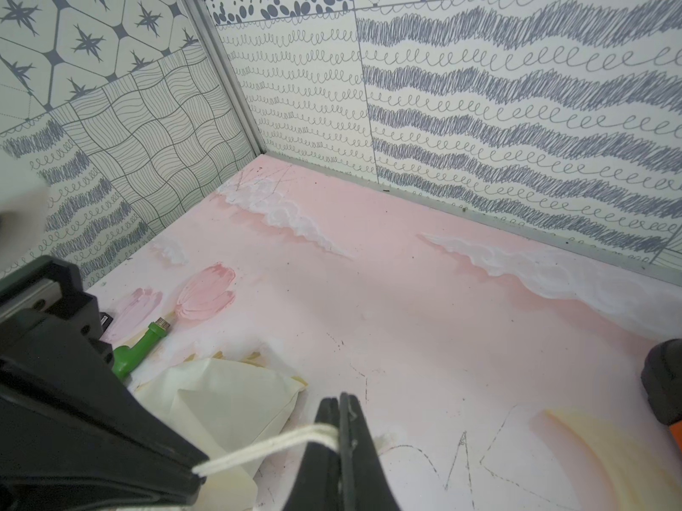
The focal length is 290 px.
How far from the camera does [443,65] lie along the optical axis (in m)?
0.367

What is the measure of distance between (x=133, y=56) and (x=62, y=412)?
2.223 feet

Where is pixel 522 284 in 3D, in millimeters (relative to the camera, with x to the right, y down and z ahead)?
(233, 34, 373)

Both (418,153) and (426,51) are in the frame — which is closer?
(426,51)

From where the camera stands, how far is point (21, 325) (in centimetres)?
10.0

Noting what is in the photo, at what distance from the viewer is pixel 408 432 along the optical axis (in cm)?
30.1

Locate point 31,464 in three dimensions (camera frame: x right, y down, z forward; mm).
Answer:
(-91, 57, 83)

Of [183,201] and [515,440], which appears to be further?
[183,201]

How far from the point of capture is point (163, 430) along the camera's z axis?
11.0 cm

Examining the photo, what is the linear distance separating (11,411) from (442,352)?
0.344 meters

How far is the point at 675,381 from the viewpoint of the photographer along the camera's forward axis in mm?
243

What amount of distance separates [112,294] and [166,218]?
0.709ft

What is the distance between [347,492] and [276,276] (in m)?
0.429

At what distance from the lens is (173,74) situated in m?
0.598

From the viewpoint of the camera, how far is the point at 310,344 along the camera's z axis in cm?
38.6

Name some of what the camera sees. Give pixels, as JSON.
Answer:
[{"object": "thin white cord", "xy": [268, 444]}]

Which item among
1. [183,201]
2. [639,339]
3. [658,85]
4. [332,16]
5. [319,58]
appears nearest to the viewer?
[658,85]

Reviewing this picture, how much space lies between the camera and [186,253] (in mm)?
564
